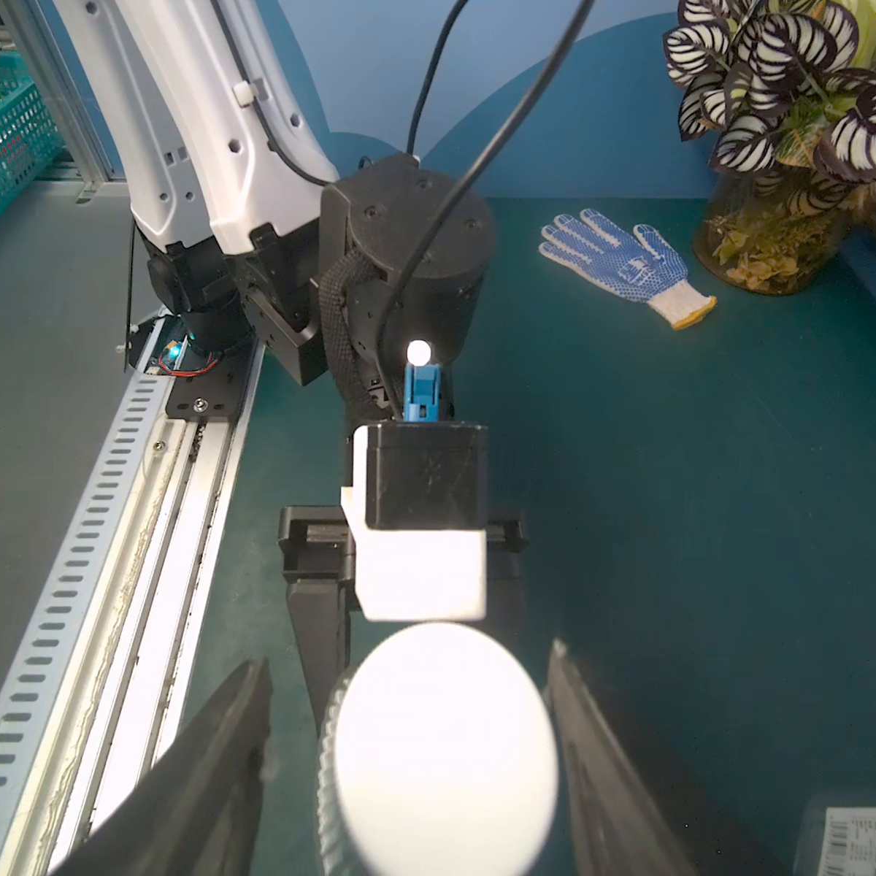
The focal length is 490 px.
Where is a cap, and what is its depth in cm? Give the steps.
Position in the image: (444, 751)
Edges: (331, 749), (555, 749)
Size in pixels = 555 - 331 = 224 px
True size ≈ 3.7 cm
Depth = focal length × true size / size in pixels = 490 × 3.7 / 224 = 8.1 cm
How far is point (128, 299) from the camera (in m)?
0.57
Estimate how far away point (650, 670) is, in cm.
36.1
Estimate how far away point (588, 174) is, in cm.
70.3
